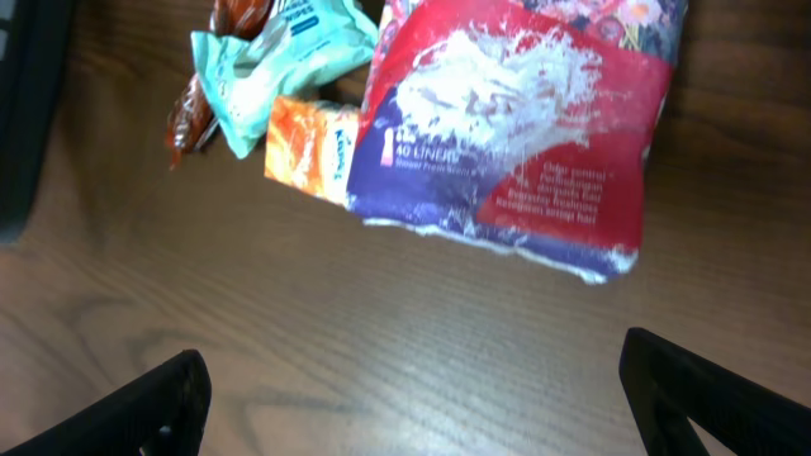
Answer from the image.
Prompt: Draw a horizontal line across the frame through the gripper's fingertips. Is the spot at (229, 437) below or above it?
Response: below

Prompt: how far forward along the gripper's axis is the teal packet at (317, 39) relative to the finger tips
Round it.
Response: 0.19 m

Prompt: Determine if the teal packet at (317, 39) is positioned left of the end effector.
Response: yes

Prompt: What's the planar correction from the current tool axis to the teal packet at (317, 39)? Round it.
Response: left: 0.05 m, up: 0.07 m

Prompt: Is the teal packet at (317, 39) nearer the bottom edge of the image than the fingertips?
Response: no

